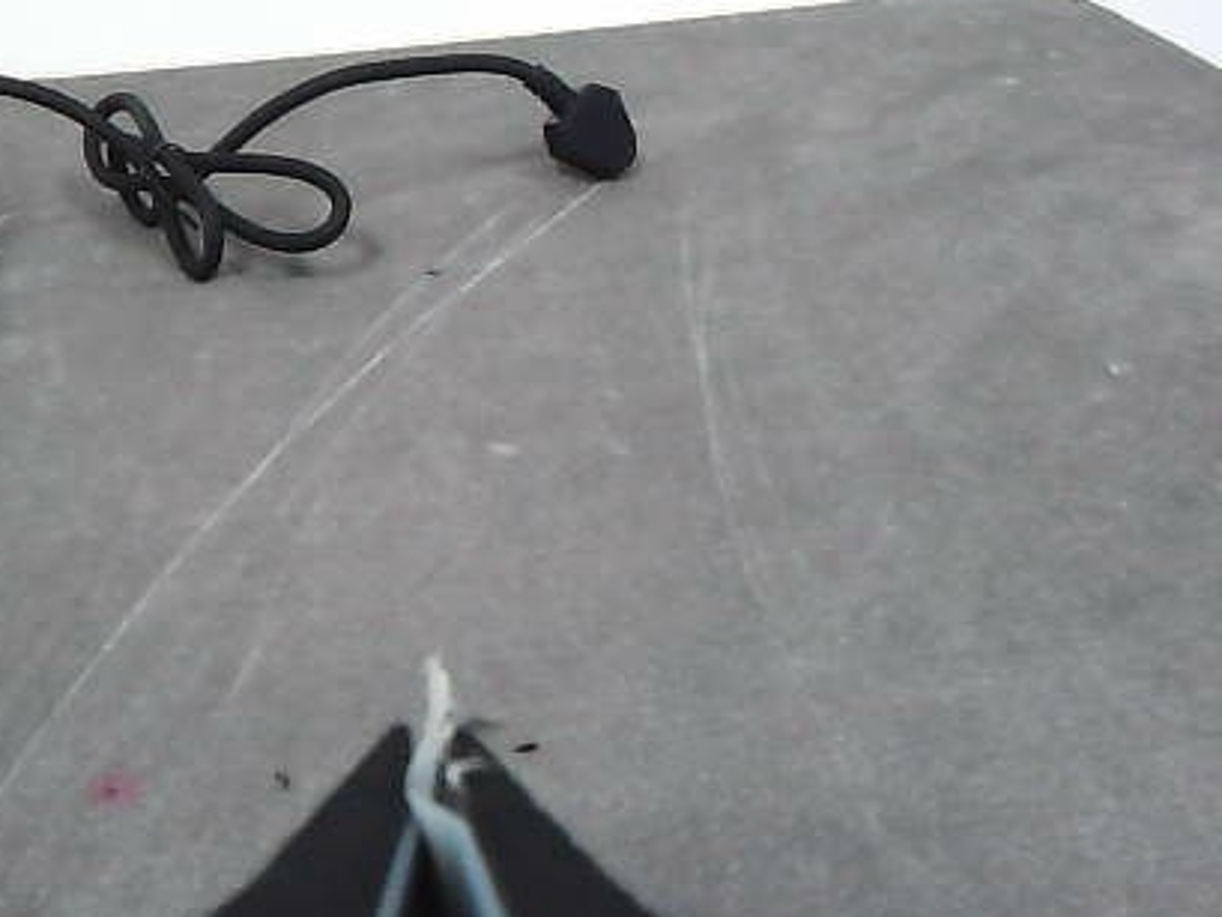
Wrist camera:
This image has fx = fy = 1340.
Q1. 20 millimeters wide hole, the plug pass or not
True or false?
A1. False

